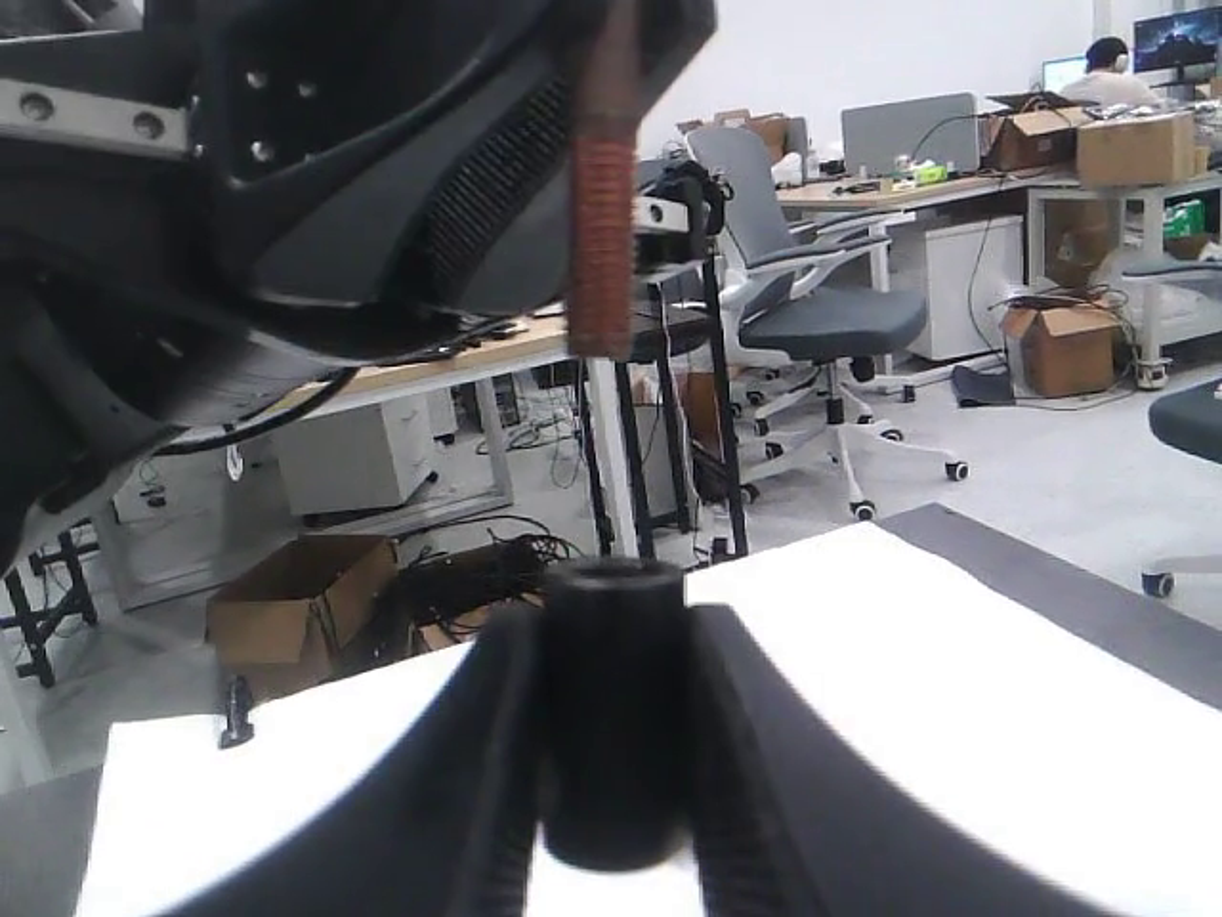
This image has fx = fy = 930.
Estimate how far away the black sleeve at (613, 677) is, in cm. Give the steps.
Physical size ≈ 3.4 cm
Opposite edges: (612, 558), (617, 871)
Apparent size = √((617 - 612)² + (871 - 558)²) = 313 px
Distance = focal length × physical size / apparent size = 930 × 3.4 / 313 = 10.1 cm
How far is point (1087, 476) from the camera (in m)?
2.473
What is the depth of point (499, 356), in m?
1.750
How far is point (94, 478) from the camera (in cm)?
23.9
